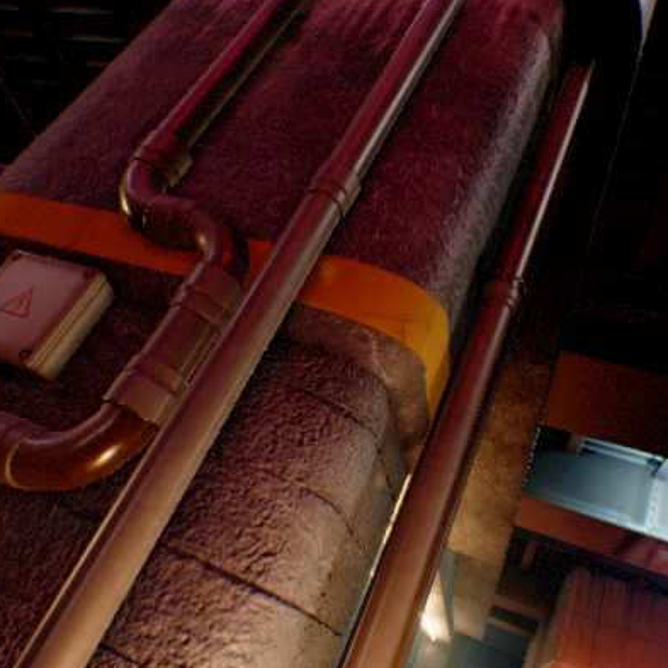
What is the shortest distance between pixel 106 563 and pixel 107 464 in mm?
430

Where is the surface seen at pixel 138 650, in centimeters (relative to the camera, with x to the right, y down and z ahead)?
(-69, 112, 185)

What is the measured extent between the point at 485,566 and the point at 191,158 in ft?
56.6

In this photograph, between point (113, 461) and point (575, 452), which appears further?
point (575, 452)

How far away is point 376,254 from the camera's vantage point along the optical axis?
2.70 metres

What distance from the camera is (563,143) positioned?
12.0ft

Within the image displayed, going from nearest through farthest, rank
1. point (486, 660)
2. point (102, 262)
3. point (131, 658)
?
point (131, 658) → point (102, 262) → point (486, 660)

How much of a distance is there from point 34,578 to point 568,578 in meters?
19.0

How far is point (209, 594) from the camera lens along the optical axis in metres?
1.93

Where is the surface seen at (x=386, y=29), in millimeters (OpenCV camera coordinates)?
(365, -2011, 3875)

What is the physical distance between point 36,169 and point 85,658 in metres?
3.12

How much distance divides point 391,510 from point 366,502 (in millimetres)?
635

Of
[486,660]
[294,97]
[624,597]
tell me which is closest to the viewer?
[294,97]

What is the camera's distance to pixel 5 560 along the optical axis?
7.09ft

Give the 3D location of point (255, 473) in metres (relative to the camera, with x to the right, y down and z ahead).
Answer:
(-0.32, 0.58, 2.18)

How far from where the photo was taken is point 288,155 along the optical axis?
3269 mm

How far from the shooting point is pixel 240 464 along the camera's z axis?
2208mm

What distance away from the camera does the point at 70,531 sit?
2179 mm

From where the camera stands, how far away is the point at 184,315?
2.32m

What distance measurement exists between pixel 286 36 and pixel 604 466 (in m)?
10.5

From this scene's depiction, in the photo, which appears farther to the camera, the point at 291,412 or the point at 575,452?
the point at 575,452

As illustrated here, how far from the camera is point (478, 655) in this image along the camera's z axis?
120 ft

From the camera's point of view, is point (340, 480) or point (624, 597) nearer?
point (340, 480)
